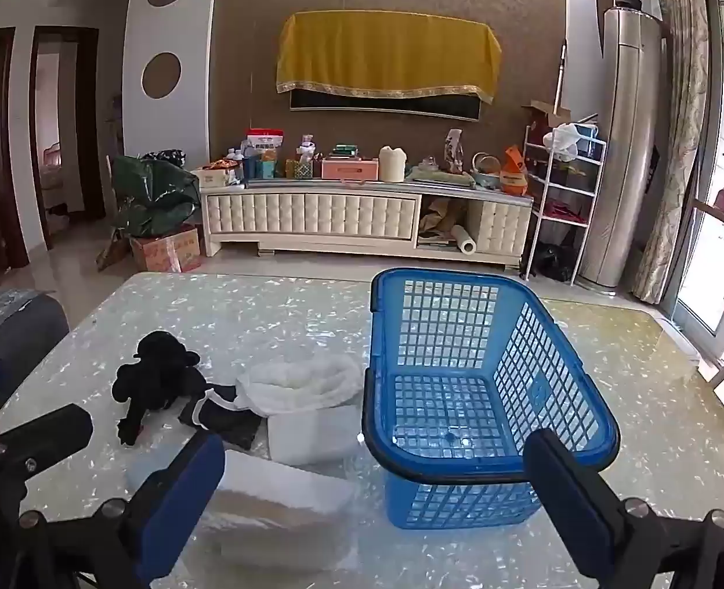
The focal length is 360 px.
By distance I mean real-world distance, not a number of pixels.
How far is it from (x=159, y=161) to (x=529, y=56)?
6.737 ft

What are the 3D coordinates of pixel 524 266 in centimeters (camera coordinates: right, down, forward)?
(88.2, -16.5, 179.8)

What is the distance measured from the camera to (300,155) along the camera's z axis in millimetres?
1626

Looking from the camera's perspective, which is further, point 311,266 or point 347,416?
point 311,266

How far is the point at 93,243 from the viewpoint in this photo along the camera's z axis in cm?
221.9

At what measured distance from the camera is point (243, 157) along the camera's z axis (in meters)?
1.694

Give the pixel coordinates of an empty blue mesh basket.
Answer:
(484, 392)

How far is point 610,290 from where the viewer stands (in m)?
1.693

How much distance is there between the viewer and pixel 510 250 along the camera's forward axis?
1.769 metres

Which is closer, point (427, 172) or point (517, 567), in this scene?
point (517, 567)

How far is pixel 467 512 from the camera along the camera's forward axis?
212 mm

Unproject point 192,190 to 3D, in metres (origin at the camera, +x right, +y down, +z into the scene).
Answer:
(-0.816, -0.518, 1.537)

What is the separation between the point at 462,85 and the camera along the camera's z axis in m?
1.616

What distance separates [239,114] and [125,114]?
86.7 centimetres

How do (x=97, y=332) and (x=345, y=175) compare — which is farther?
(x=345, y=175)

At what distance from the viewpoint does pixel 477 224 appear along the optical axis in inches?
70.21

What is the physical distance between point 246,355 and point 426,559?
12.91 inches

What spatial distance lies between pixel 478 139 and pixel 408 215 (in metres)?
0.631
